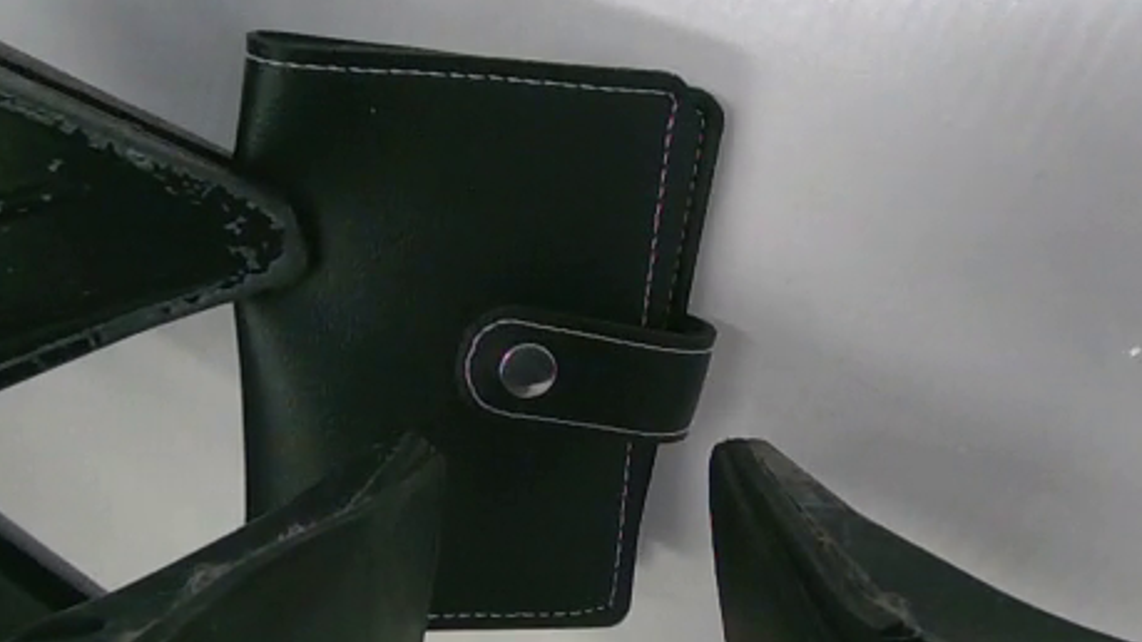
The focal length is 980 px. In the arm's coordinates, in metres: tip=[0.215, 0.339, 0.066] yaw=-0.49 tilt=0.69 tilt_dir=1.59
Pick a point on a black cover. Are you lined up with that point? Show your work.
Black cover: at (459, 190)
Spot straight below the gripper: (618, 404)
Offset right in the picture ~ -0.025 m
Offset up in the picture ~ 0.036 m
Picture right, in the arm's axes = (cos(yaw), sin(yaw)) = (cos(-0.49), sin(-0.49)) = (0.882, -0.471)
Picture up, in the arm's axes = (-sin(yaw), cos(yaw)) = (0.471, 0.882)
Move = offset right * picture right + offset up * picture up = -0.025 * (0.882, -0.471) + 0.036 * (0.471, 0.882) = (-0.005, 0.044) m
Goal = tip + move = (0.215, 0.339) + (-0.005, 0.044) = (0.210, 0.383) m
Length of the move = sqrt((-0.005)**2 + 0.044**2) = 0.044 m
Lined up (within 0.02 m)? 0.044 >= 0.02, so no
